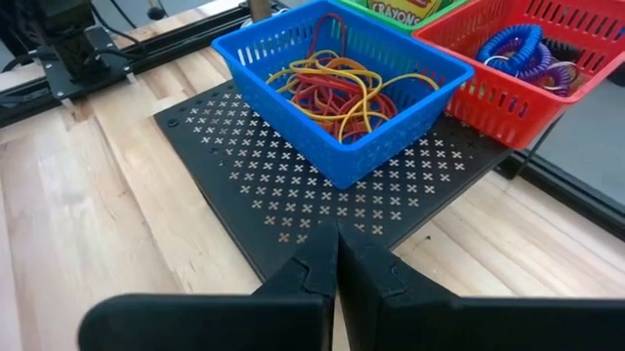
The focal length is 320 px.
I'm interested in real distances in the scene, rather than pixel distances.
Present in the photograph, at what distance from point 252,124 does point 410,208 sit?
14.2 cm

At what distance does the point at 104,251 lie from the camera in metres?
0.350

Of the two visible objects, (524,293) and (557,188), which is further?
(557,188)

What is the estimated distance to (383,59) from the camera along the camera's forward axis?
248 millimetres

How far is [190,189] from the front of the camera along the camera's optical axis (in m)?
0.397

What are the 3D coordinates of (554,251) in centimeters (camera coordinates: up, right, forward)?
(-7.5, 24.9, 32.0)

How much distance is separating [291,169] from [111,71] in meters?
0.482

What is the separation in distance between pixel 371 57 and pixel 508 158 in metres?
0.239

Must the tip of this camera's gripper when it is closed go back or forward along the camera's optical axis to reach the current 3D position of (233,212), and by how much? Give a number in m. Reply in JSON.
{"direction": "forward", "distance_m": 0.100}

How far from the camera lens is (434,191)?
209 mm

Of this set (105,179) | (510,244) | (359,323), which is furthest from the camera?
(105,179)

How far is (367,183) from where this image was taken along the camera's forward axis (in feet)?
0.710

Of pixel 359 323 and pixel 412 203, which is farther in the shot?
pixel 412 203

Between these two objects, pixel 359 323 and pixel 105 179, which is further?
pixel 105 179

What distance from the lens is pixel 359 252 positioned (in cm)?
7.9

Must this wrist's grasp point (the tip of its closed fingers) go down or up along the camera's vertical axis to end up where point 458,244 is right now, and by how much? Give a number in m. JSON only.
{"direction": "down", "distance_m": 0.051}

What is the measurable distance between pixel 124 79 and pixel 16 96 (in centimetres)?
16.6

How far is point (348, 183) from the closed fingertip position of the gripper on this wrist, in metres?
0.101

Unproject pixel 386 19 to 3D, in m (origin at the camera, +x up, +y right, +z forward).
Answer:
(0.124, 0.059, 0.245)

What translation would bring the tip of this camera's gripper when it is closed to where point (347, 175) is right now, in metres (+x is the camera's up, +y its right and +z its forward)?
(0.020, 0.012, 0.086)

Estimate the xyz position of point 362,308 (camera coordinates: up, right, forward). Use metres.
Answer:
(-0.029, 0.012, 0.071)

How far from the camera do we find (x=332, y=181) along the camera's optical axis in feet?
0.693

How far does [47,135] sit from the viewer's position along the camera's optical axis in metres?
0.481

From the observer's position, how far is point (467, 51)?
27.9cm

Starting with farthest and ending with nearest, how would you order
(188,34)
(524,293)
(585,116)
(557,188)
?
(585,116) > (188,34) > (557,188) > (524,293)

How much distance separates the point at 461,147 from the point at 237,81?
17.5 centimetres

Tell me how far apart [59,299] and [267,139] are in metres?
0.277
